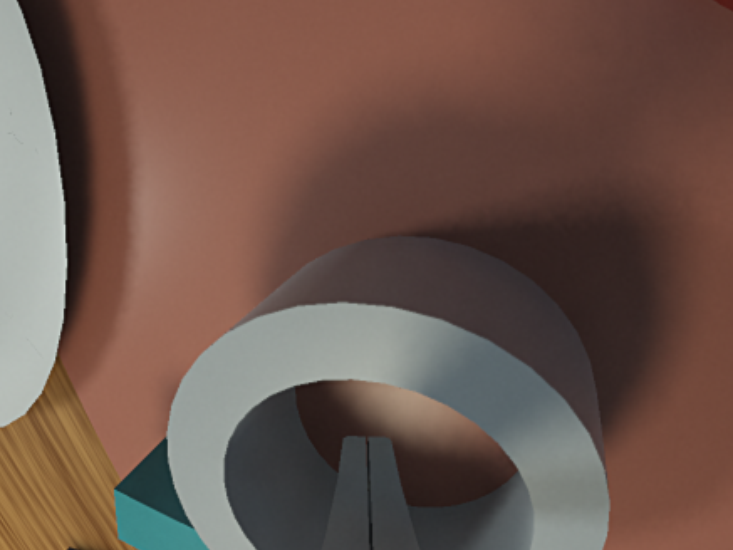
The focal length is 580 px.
Please tell me the depth of pixel (727, 72) as seen from the camera. Answer in cm. Roughly is fine. Don't use digits.
eleven centimetres
Give me the depth of pixel (426, 151). Answer in cm. Roughly is fine. Don't use digits.
fourteen centimetres
how far away is pixel (381, 391) from the camera in this shot
Answer in cm. Roughly is fine. Don't use digits.
seventeen centimetres
Is it pixel (577, 225) or pixel (262, 232) that's closer to the camera?
pixel (577, 225)
